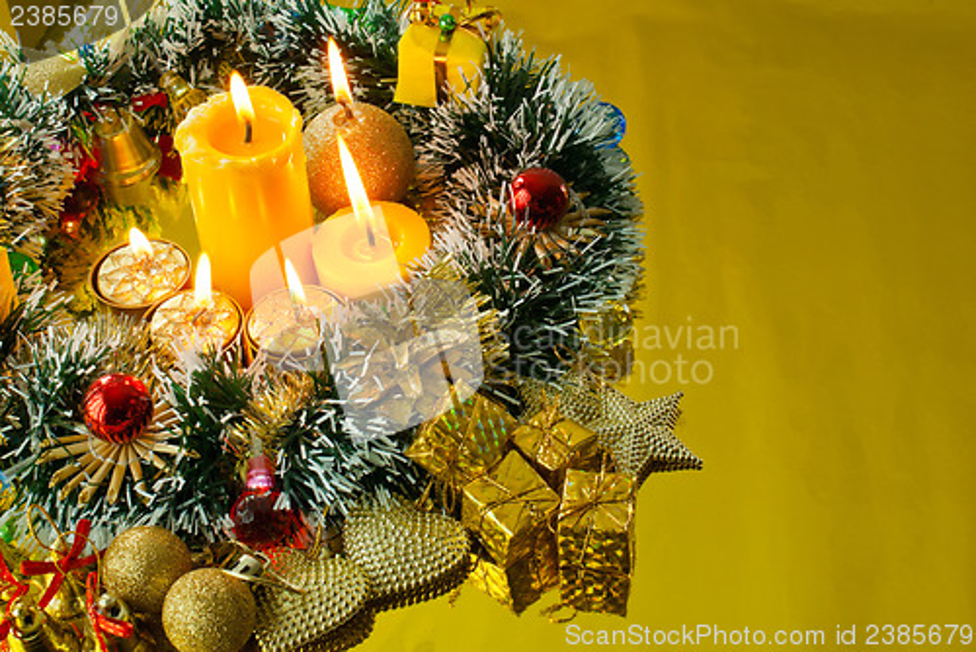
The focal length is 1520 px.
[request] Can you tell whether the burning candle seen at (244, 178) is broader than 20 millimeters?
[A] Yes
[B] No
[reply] A
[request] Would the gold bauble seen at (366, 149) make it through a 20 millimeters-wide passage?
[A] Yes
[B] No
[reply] B
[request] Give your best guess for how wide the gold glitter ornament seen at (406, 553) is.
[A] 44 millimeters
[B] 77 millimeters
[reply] A
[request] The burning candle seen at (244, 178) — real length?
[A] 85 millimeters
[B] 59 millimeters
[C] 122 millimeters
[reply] A
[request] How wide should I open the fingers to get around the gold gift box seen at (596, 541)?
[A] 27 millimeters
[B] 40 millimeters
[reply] A
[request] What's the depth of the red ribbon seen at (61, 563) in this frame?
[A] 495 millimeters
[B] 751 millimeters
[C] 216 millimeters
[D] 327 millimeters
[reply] A
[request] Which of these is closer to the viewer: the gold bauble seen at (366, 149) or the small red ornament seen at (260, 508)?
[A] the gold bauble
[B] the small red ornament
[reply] B
